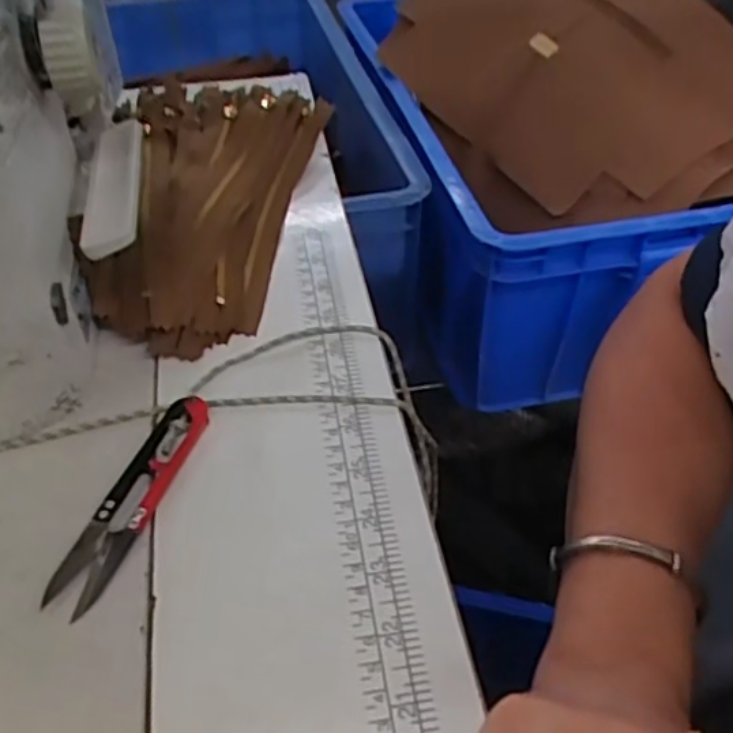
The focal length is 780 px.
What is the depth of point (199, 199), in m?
0.445
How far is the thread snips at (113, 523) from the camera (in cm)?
32.3
